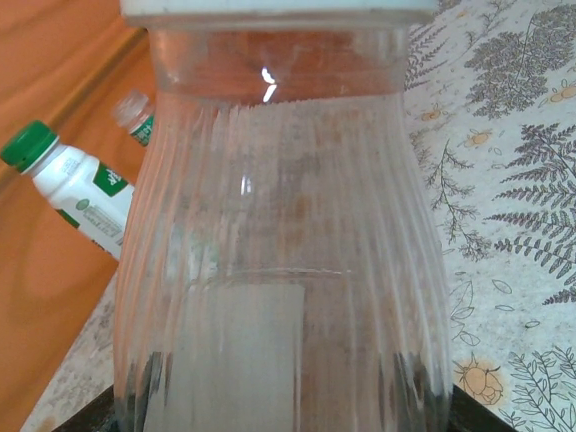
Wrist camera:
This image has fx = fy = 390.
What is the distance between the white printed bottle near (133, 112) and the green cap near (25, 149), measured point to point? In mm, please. 128 mm
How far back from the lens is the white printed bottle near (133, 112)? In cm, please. Looks like 38.5 cm.
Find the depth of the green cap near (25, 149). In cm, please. Somewhere near 28.0 cm.
